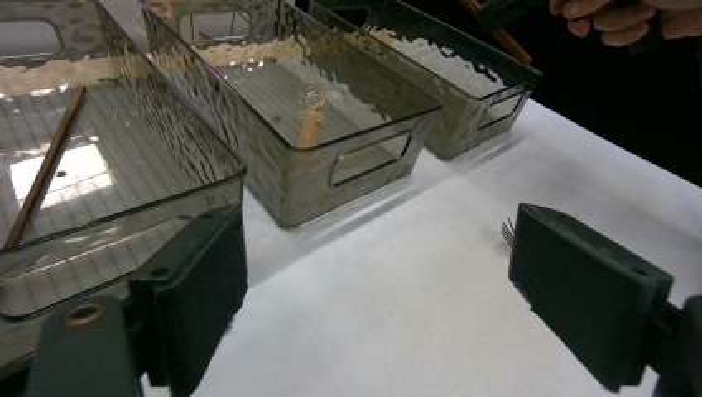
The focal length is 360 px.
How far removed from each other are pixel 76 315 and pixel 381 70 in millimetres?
322

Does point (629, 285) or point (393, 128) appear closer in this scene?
point (629, 285)

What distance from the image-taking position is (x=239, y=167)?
200mm

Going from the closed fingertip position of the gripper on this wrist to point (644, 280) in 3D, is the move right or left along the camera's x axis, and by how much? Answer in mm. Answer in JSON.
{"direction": "right", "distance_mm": 42}

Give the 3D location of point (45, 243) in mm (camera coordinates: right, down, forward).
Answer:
(-121, 18, 141)

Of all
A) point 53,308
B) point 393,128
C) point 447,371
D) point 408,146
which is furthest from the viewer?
point 408,146

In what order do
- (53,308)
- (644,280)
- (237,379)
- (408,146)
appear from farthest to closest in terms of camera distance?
1. (408,146)
2. (237,379)
3. (53,308)
4. (644,280)

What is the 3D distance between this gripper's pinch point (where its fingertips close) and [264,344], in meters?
0.14

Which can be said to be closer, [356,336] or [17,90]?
[356,336]

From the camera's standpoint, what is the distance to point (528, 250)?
0.09 meters

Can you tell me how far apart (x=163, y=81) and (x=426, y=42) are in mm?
382

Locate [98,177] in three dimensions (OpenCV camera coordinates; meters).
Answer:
(-0.186, -0.016, 0.263)

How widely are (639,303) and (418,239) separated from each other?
0.23m

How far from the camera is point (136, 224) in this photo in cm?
16.5

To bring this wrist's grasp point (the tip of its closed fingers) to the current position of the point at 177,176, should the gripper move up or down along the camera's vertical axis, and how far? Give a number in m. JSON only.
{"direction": "up", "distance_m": 0.025}

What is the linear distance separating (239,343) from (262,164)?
118 mm

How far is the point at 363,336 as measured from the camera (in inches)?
8.77

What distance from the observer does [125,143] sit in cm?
29.5

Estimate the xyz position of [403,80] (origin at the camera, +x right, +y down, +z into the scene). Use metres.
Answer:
(0.047, -0.107, 0.324)

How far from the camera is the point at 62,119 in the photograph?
0.29 meters

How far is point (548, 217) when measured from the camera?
88mm

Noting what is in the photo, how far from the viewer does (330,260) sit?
0.851ft

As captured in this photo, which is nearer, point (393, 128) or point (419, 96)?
point (393, 128)

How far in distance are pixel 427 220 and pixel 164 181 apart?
0.704 ft

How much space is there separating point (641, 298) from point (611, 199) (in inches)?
16.25

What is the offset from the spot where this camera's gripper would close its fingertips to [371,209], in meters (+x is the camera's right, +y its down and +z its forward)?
(0.008, 0.001, 0.192)

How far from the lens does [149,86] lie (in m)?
0.27
